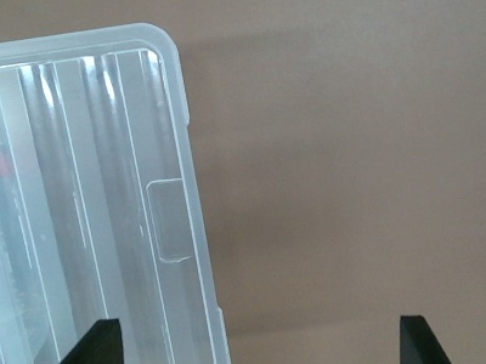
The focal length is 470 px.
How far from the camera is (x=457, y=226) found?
24.88 inches

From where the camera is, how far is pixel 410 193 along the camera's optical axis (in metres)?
0.630

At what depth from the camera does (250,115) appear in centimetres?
63.3

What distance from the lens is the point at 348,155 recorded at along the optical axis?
62.9cm

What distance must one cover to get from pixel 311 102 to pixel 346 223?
176mm

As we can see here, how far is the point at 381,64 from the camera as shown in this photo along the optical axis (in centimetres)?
59.8

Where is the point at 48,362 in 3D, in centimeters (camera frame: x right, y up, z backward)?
(-25.0, -23.3, -65.1)

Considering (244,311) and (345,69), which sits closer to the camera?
(345,69)

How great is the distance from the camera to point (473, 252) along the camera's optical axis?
25.09 inches

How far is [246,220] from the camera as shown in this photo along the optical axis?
0.665 meters

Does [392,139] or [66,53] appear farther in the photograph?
[392,139]

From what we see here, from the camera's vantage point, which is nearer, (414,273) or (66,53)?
(66,53)

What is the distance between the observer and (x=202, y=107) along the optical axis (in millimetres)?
638

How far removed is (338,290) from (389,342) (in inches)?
4.37

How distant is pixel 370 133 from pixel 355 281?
0.211 meters

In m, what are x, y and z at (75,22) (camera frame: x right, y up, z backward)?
(-0.218, 0.210, -0.630)

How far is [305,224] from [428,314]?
22.3 centimetres

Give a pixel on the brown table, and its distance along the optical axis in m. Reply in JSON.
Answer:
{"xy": [448, 103], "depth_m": 0.598}
